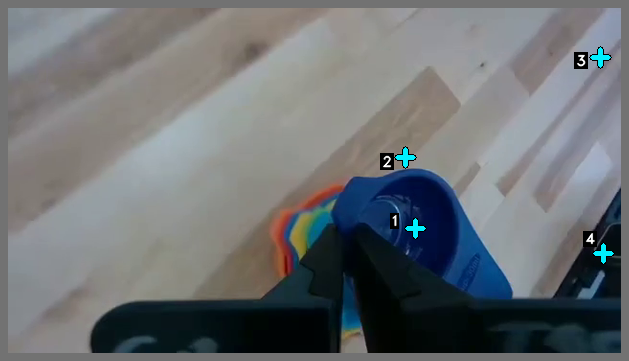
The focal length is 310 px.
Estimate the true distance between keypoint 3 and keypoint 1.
The direct distance between keypoint 3 and keypoint 1 works out to 43.4cm.
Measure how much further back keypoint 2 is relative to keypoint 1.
The distance from the camera to keypoint 2 exceeds that to keypoint 1 by 12.7cm.
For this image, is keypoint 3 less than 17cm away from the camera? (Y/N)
N
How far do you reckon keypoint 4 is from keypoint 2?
The segment joining keypoint 4 and keypoint 2 has a length of 22.7cm.
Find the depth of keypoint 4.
The distance between the lens and keypoint 4 is 30.2cm.
